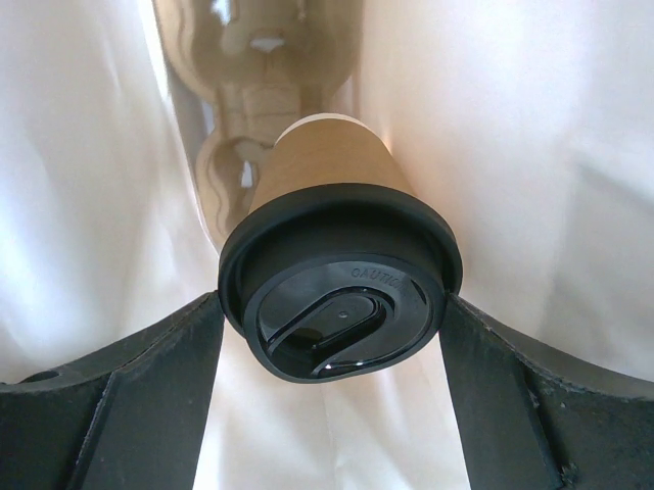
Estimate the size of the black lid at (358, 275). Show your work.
Actual size ≈ 8.1 cm
Edges: (222, 305), (458, 254)
Apparent size = √((458 − 222)² + (305 − 254)²) = 241 px
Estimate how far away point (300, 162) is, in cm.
15.8
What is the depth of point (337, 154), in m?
0.16
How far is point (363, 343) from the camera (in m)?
0.14
